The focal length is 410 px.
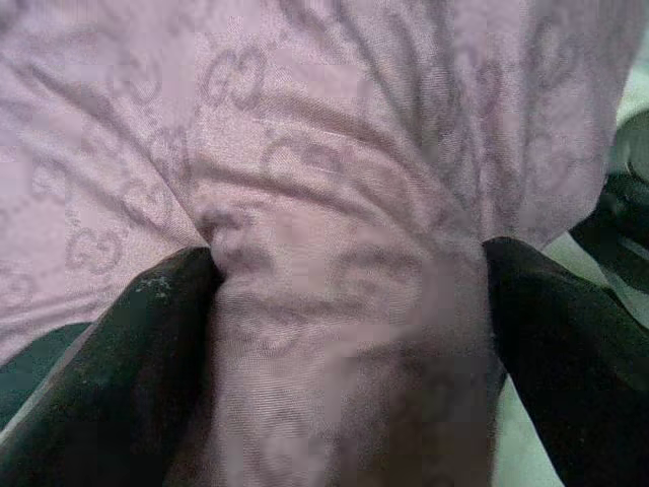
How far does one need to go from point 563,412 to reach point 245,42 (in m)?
0.092

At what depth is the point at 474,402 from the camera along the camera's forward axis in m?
0.077

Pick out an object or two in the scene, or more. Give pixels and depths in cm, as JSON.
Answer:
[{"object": "purple quilt", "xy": [335, 294], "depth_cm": 7.2}]

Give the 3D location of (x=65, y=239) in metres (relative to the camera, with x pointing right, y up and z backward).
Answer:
(-0.072, 0.001, -0.113)

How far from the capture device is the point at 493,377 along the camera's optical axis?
0.083m

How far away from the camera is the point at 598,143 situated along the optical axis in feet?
0.398

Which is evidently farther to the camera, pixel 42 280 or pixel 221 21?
pixel 42 280

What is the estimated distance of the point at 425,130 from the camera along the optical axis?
3.69 inches

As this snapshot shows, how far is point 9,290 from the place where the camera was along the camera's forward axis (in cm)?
11.2

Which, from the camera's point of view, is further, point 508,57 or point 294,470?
point 508,57

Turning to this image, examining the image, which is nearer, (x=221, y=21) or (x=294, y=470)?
(x=294, y=470)

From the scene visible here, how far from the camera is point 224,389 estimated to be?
7.6 centimetres

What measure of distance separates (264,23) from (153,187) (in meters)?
0.051

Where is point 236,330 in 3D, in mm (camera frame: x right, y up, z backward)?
(-17, -17, -78)

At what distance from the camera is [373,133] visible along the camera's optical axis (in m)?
0.078

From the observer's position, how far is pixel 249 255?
8.1 centimetres

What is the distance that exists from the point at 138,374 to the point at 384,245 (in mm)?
45

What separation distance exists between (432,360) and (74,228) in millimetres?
100
